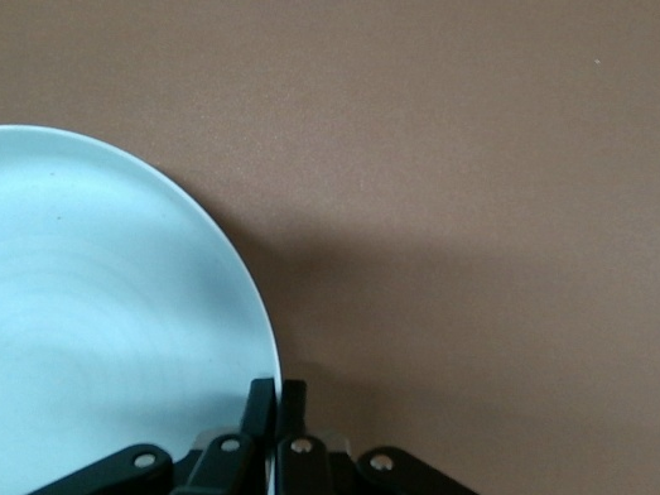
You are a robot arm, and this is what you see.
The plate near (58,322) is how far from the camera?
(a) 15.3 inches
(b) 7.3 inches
(b)
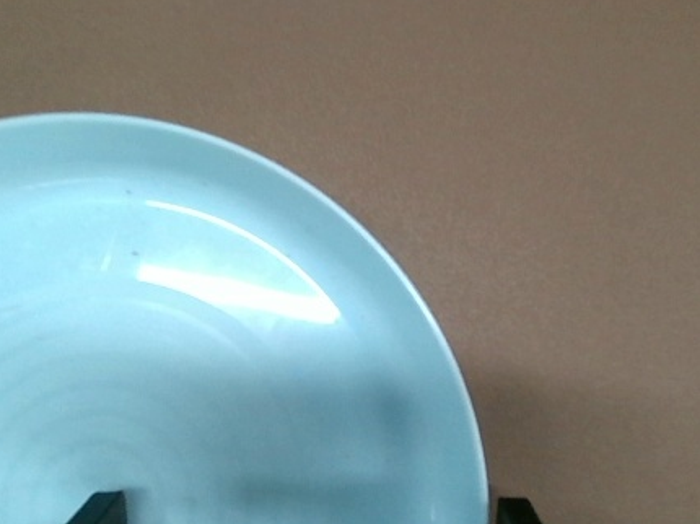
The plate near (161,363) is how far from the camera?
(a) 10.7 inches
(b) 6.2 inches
(b)
